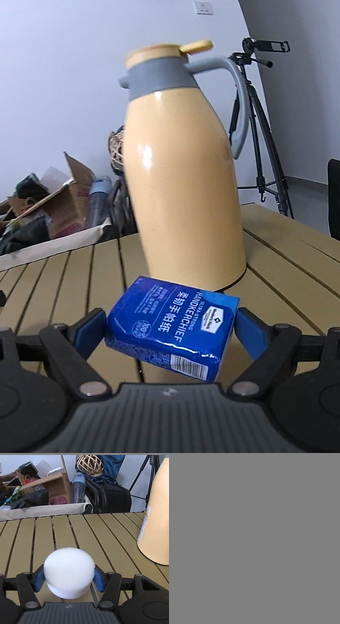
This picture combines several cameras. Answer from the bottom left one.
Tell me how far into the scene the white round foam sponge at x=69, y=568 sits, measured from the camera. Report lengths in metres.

Its depth is about 0.125 metres.

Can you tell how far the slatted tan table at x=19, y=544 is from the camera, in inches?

It's 13.4 inches away.

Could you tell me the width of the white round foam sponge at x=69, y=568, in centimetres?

Just about 5.2 centimetres.

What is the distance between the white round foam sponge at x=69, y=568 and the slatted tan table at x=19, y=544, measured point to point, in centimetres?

About 25.8 centimetres, straight-line.

